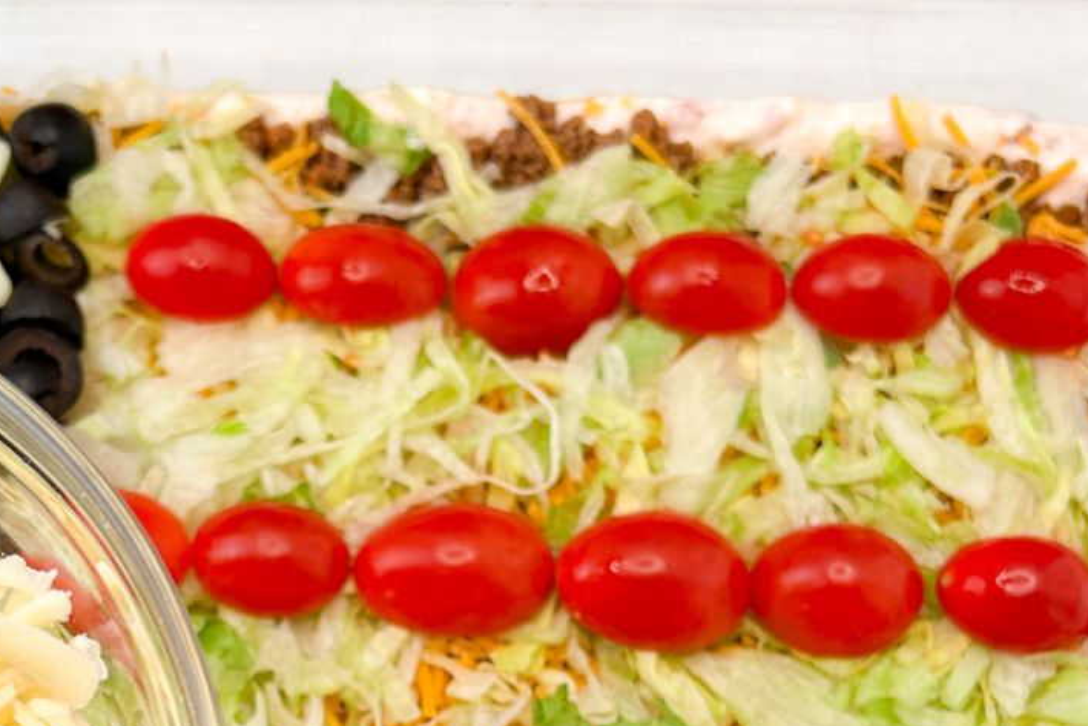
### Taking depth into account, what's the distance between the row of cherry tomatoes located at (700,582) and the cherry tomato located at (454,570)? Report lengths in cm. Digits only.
4

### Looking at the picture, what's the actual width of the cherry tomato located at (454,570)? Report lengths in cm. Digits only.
2

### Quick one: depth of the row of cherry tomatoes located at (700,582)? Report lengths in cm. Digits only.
44

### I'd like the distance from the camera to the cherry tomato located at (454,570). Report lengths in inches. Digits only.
17

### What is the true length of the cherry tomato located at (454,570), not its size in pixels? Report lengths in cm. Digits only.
3

